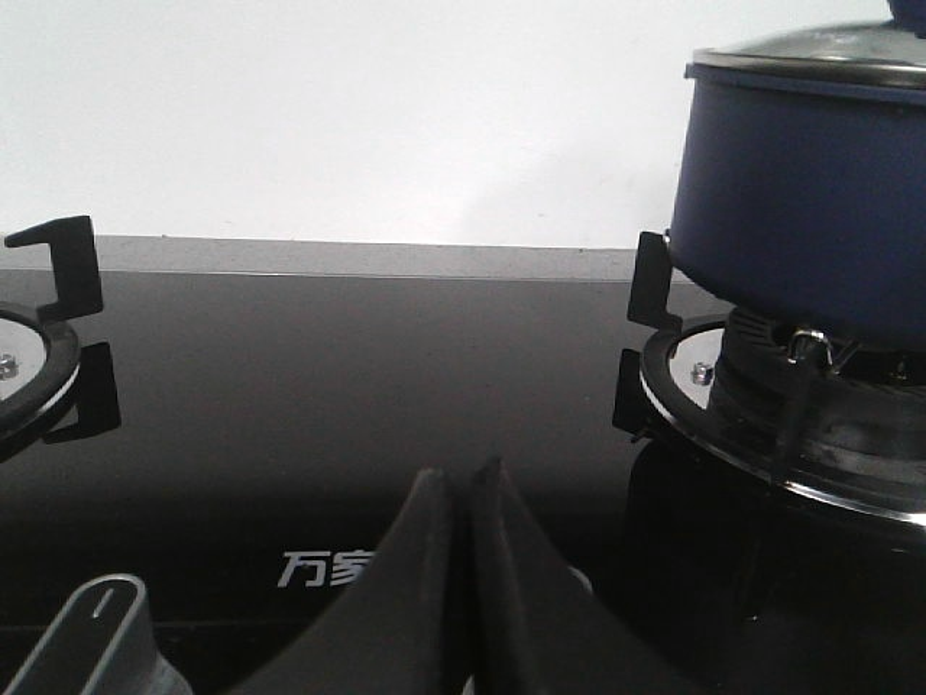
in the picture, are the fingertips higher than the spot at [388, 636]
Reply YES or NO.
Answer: YES.
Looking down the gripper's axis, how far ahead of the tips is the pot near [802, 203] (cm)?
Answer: Along the gripper's pointing direction, the pot near [802, 203] lies ahead of the fingertips by 14.5 centimeters.
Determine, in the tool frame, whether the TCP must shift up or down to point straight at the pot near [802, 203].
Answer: In the tool frame, the vertical direction toward the pot near [802, 203] is up.
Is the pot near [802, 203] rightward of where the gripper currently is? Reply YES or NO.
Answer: YES.
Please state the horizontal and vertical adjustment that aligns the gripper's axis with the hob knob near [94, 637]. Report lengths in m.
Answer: To line the gripper up with the hob knob near [94, 637] in its own frame, it should move 0.076 meters to the left and 0.042 meters down.
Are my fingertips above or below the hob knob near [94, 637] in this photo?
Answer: The fingertips appear above the hob knob near [94, 637] in the photo.
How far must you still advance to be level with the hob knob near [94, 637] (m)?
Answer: The axial distance from the jaws to the hob knob near [94, 637] is 0.020 meters.
